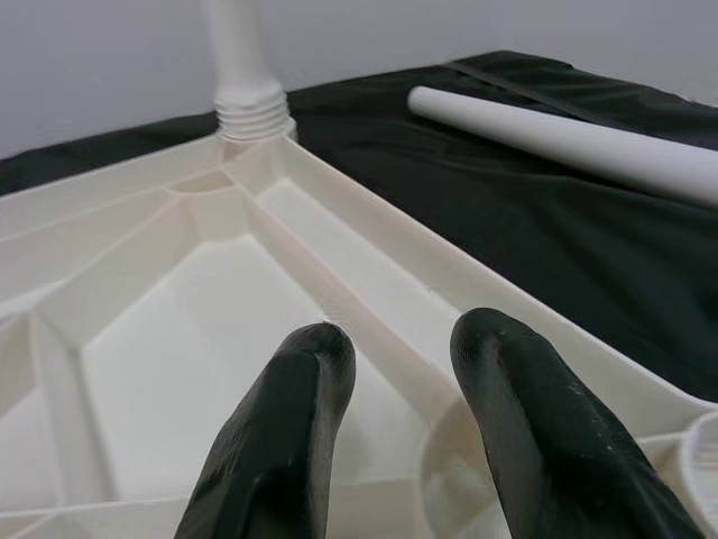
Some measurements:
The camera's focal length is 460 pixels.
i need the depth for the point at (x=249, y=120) Depth: 9.5 inches.
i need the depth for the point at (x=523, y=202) Depth: 9.2 inches.
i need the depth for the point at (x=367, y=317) Depth: 6.8 inches.
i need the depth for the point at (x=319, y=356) Depth: 3.2 inches.
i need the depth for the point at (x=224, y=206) Depth: 9.4 inches.
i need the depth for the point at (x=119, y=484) Depth: 5.5 inches.
